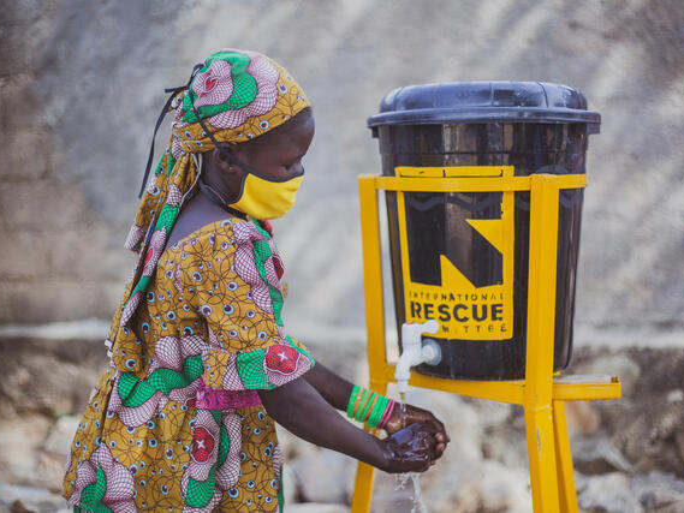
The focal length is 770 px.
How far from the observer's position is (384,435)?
2658mm

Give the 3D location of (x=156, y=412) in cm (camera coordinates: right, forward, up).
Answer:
(-41, 172, -35)

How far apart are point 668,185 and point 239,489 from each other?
2.11m

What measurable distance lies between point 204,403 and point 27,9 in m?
2.56

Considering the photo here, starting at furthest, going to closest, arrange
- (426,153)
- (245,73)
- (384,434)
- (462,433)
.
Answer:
1. (462,433)
2. (384,434)
3. (426,153)
4. (245,73)

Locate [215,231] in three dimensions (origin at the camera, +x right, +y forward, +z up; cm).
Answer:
(-26, 158, 5)

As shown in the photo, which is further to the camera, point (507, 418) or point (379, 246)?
point (507, 418)

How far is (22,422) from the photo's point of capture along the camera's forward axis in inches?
146

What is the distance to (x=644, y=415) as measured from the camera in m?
3.08

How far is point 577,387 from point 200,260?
3.50 ft

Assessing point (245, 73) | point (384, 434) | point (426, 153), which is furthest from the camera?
point (384, 434)

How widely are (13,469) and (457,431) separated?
6.76 ft

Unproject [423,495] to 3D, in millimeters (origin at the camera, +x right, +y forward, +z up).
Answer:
(324, 3056, -947)

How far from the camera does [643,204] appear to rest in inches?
119

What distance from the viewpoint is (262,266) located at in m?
1.61

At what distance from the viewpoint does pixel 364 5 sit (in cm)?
315

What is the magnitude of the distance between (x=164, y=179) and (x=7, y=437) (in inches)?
97.4

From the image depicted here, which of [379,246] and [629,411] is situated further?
[629,411]

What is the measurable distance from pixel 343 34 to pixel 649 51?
1.20m

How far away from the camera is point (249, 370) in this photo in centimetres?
155

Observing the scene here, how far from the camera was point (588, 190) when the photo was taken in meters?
3.05

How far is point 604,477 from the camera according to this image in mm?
3095

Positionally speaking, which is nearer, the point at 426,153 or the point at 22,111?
the point at 426,153
